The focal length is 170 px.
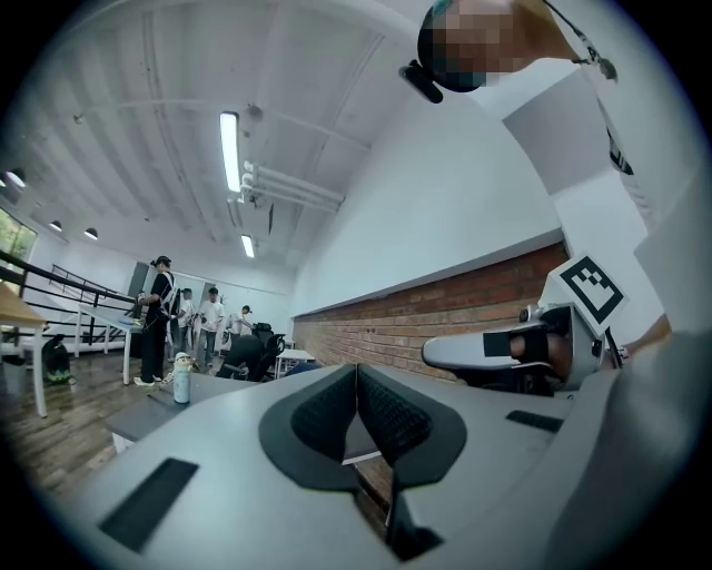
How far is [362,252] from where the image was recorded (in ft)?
4.442

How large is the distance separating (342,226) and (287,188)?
916 millimetres

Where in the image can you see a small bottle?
(181,379)

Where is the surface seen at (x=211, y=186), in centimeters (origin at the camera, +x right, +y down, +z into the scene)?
(-296.2, -199.7, 251.7)

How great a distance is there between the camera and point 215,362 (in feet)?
11.484

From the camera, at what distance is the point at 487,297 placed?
22.54 inches

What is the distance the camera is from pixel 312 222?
3363mm

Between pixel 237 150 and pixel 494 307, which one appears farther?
pixel 237 150

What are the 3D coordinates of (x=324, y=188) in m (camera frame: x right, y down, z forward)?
(-0.426, -1.252, 2.017)

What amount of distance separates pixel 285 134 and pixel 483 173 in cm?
240.7

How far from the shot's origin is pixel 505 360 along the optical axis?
0.095 meters

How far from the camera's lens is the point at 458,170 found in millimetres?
618

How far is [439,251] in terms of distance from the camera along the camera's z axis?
671 mm

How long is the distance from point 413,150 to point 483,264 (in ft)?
3.121

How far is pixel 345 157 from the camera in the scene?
1923 millimetres

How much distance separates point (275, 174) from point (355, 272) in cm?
165.0

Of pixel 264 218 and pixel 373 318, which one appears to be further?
pixel 264 218

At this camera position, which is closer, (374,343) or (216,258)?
(374,343)
